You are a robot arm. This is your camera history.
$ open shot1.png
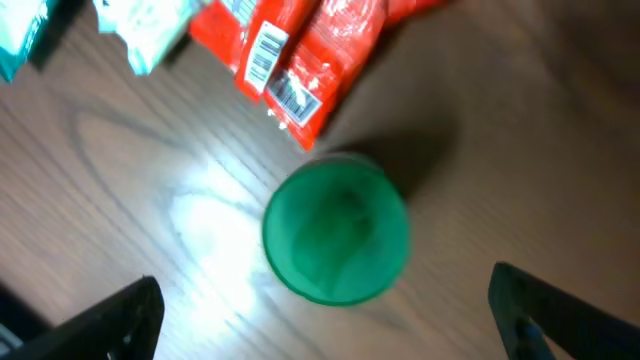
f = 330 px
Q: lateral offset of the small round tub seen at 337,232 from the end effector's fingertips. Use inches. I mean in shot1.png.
0.3 inches to the right
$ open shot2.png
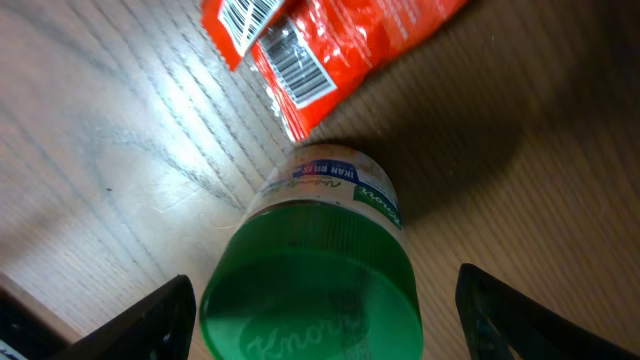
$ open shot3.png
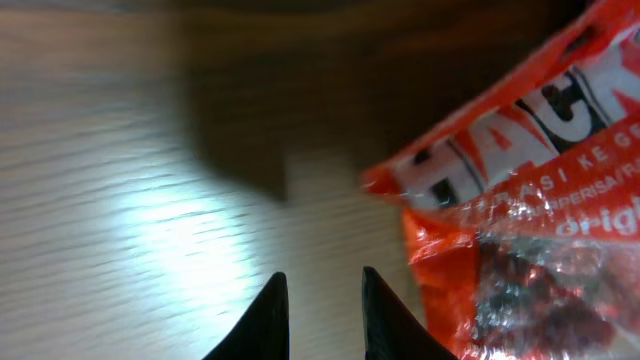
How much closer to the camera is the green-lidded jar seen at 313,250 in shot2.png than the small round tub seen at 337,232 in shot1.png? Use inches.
2.1 inches
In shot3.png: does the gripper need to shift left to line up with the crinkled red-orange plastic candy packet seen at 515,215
No
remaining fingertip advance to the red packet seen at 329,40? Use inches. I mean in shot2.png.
1.8 inches
